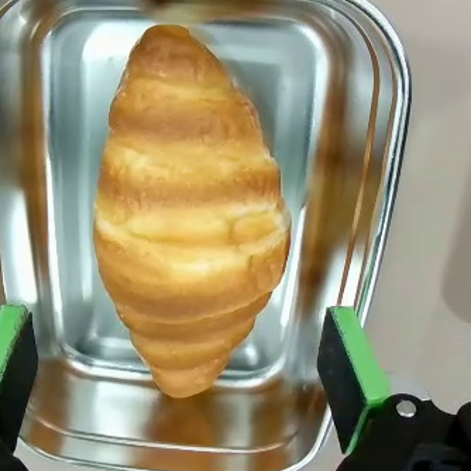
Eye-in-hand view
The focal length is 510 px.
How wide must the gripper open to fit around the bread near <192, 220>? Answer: About 2.5 inches.
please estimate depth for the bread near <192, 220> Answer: About 6.0 inches.
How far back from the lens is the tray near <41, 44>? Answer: About 6.9 inches.
